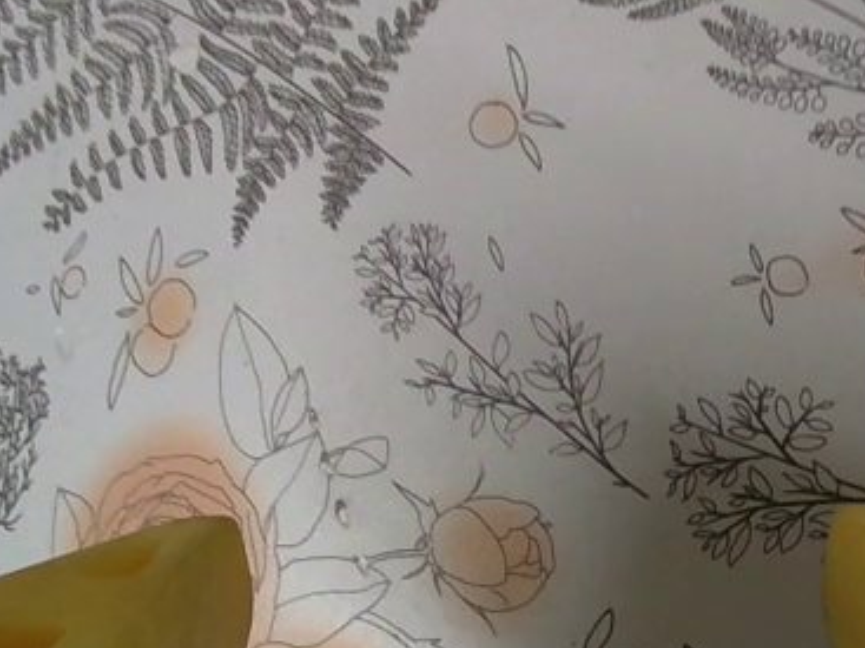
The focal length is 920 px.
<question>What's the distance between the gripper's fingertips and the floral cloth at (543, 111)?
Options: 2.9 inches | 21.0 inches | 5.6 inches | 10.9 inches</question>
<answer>2.9 inches</answer>
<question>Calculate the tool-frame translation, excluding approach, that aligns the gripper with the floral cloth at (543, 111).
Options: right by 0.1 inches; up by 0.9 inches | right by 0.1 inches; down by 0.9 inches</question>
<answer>right by 0.1 inches; up by 0.9 inches</answer>
